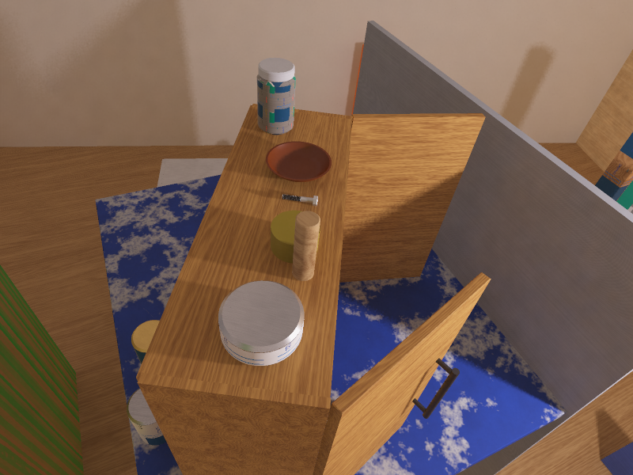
Query: 20 inches: is the spot at pixel (138,335) farther than that from the camera? Yes or no?
Result: yes
Query: Which one is less deep in the scene, the bolt seen at (301,199) or the cylinder seen at (305,245)?
Result: the cylinder
Query: Which lies at the greater depth: the can seen at (261,322) or the spot at pixel (322,256)?
Result: the spot at pixel (322,256)
